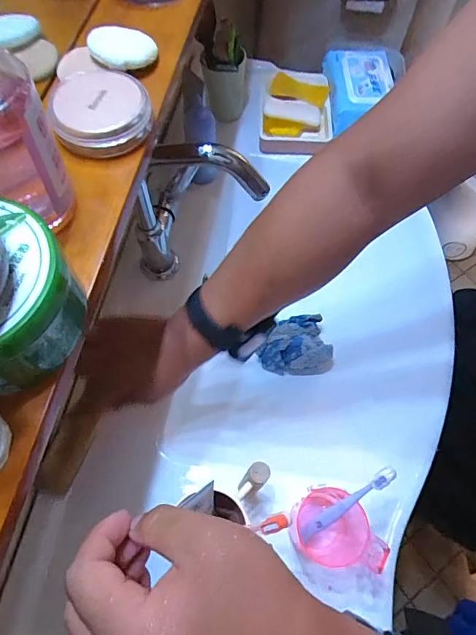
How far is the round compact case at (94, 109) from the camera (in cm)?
31.4
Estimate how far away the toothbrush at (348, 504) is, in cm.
41.9
